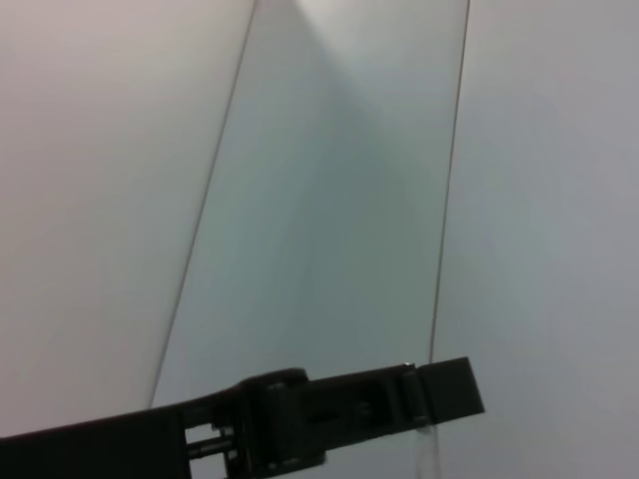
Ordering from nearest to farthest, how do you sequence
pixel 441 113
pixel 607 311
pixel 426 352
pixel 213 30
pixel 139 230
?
pixel 607 311, pixel 426 352, pixel 441 113, pixel 139 230, pixel 213 30

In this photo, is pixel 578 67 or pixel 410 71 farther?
pixel 410 71

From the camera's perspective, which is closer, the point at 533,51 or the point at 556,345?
the point at 556,345

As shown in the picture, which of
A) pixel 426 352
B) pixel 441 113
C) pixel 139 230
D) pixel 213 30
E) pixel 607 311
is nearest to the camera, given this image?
pixel 607 311

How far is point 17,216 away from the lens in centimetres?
73.9

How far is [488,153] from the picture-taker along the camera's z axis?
62.2 centimetres

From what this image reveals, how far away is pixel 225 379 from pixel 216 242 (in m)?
0.213

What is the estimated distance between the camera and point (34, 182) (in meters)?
0.761

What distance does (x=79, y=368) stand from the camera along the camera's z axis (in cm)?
75.0

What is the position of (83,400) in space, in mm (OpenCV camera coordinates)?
(-297, 195, 746)

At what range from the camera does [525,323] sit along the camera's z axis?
520 millimetres

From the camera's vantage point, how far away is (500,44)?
675 millimetres

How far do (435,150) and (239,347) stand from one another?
325 mm

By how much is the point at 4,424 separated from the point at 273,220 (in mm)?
386

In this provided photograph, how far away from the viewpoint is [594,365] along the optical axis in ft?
1.552

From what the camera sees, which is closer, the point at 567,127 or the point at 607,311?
the point at 607,311

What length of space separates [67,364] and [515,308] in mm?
531

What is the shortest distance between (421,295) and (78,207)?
473 millimetres

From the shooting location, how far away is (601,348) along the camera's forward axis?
47.6cm

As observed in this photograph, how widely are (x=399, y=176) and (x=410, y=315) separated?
17.1cm

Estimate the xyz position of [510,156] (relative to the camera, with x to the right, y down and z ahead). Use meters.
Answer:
(0.183, -0.085, 0.604)

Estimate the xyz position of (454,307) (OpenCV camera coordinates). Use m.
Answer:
(0.121, 0.063, 0.569)

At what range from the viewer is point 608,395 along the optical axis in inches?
18.00
